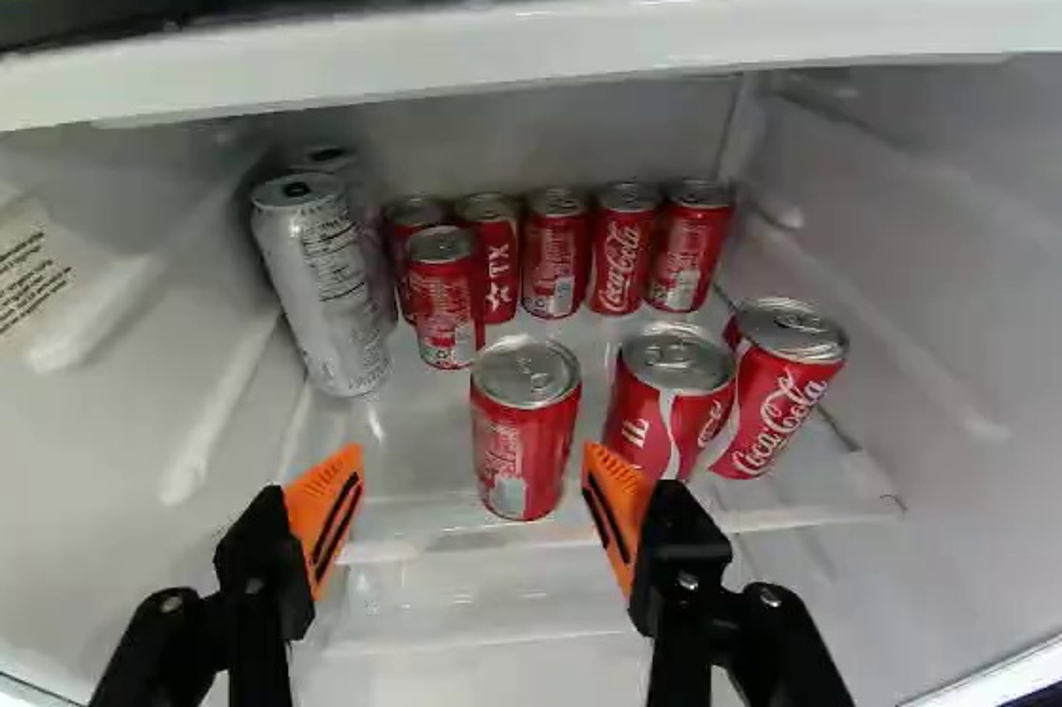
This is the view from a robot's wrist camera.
(1) Could you tell me whether the red can @ (x=526, y=431) would fit into a gap 1 in wide?
Solution: Nope
(2) What's the z-distance of the red can @ (x=526, y=431) from the camera?
Solution: It's 8.6 in away.
